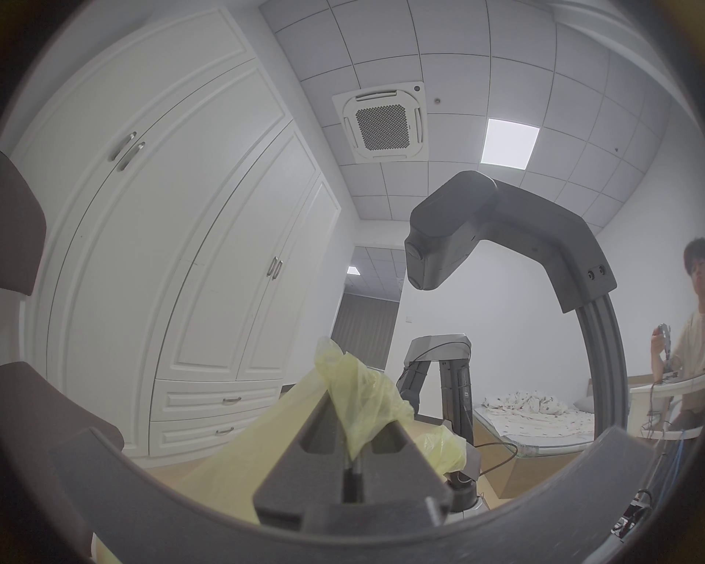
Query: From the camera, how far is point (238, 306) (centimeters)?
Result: 76.9 centimeters
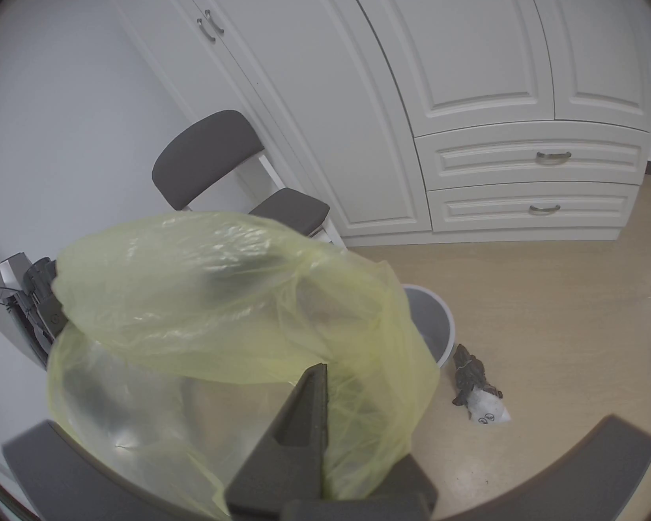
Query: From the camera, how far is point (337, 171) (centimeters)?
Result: 68.3 centimeters
